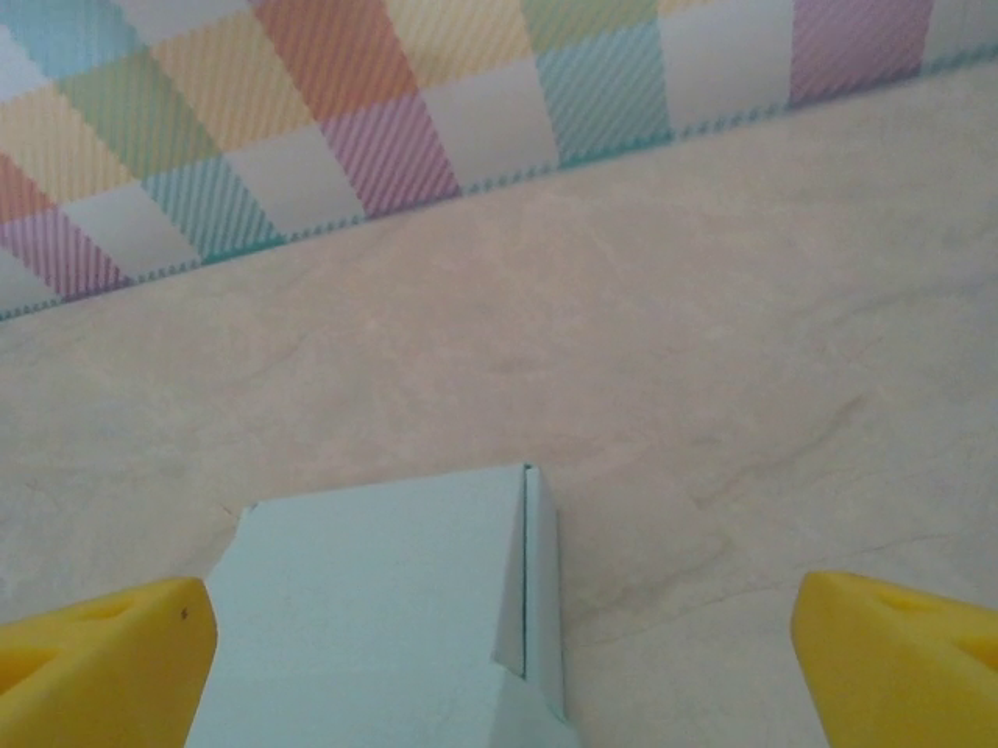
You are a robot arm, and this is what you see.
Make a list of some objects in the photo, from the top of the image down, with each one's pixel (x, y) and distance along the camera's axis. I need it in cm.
colorful plaid cloth: [141, 139]; 48.8 cm
light blue box: [417, 613]; 22.7 cm

